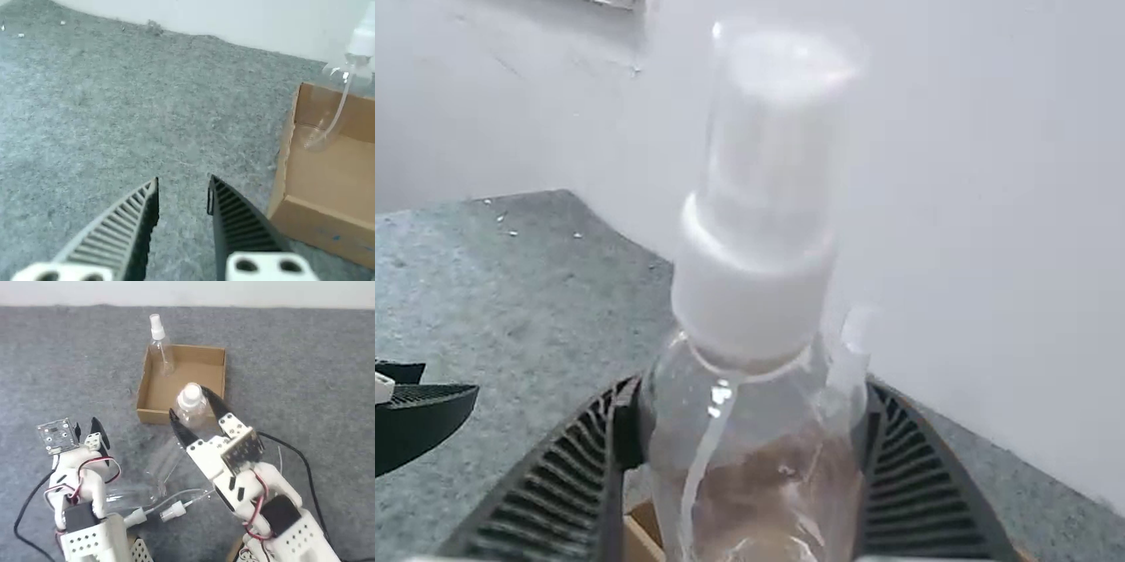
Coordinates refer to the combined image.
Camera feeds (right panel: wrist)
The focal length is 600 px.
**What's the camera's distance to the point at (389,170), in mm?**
~1034 mm

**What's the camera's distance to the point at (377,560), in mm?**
~298 mm

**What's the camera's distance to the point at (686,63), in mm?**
~587 mm

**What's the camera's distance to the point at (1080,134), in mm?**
~398 mm

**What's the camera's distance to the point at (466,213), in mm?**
~663 mm

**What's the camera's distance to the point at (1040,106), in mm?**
~408 mm

